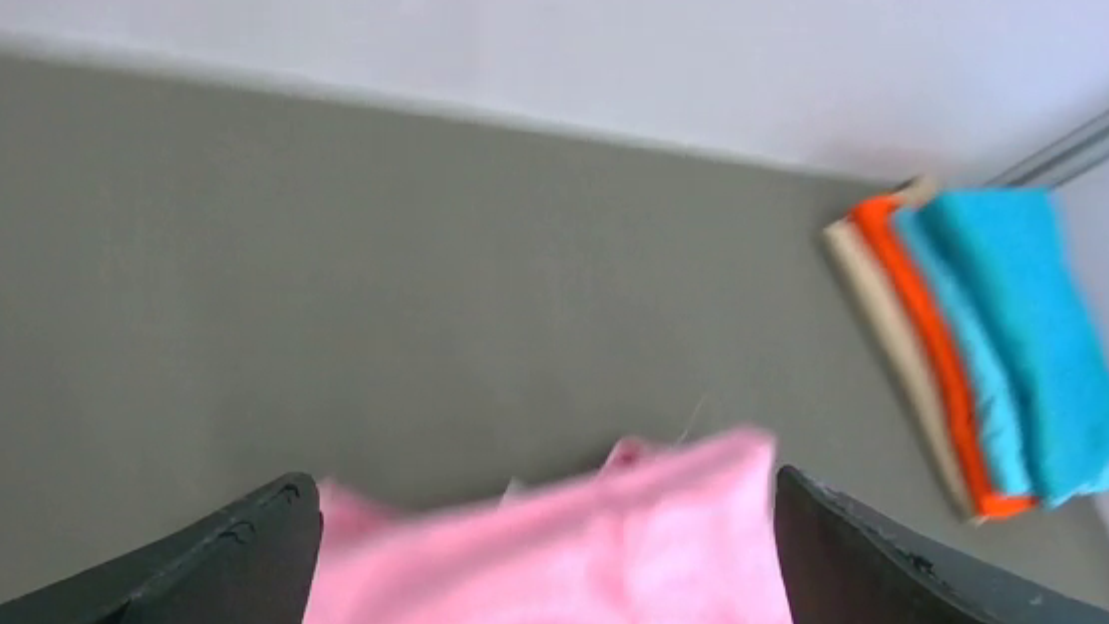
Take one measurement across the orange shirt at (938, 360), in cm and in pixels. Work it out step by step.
Physical size ≈ 24.4 cm
Edges: (865, 200), (1010, 515)
Size in pixels = √((1010 − 865)² + (515 − 200)²) = 347 px
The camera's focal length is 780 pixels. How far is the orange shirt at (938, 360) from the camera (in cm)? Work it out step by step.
Depth = focal length × physical size ÷ size in pixels = 780 × 24.4 ÷ 347 = 54.8 cm
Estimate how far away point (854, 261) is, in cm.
57.0
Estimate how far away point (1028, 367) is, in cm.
51.7
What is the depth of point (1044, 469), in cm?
51.7
